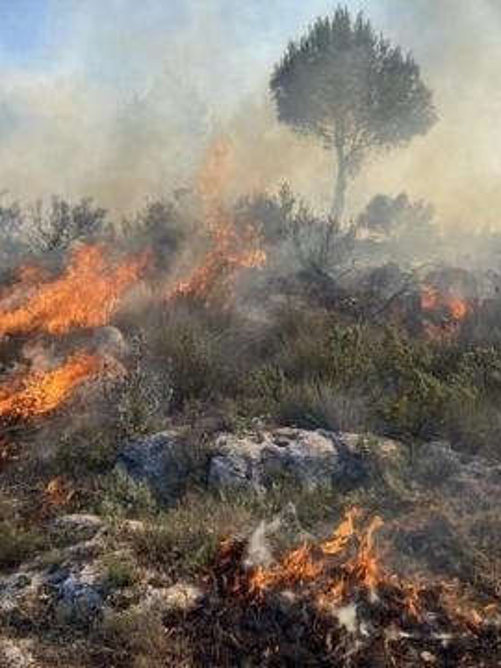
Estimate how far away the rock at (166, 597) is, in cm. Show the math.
Opposite edges: (138, 600), (203, 594)
Actual size ≈ 41.0 cm
Size in the image = √((203 - 138)² + (600 - 594)²) = 65 px
Focal length ≈ 850 px
Distance from the camera = focal length · actual size / size in the image = 850 · 41.0 / 65 = 536.2 cm
